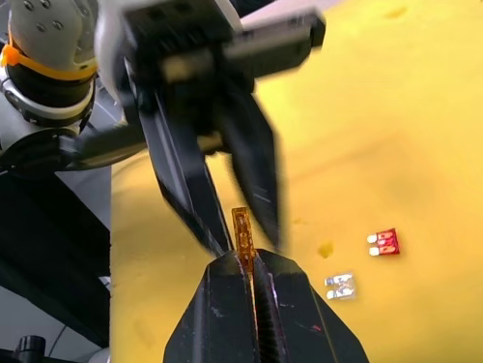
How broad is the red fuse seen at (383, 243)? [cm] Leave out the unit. 1.8
